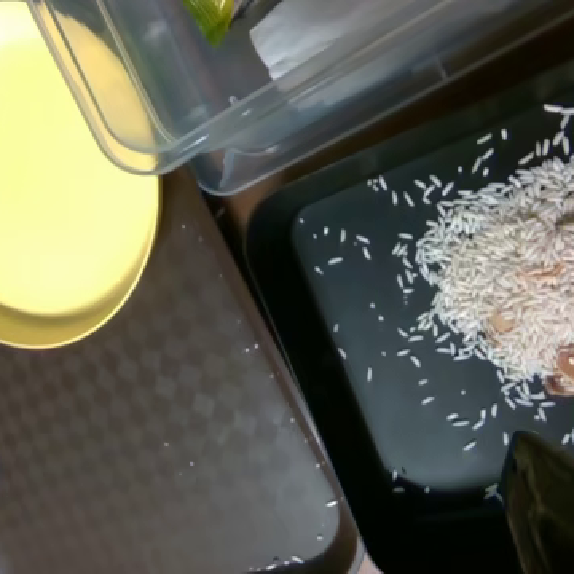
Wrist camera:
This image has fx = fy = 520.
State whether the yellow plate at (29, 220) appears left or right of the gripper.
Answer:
Left
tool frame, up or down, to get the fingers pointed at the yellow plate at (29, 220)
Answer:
Down
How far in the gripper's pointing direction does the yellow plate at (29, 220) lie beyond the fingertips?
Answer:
219 mm
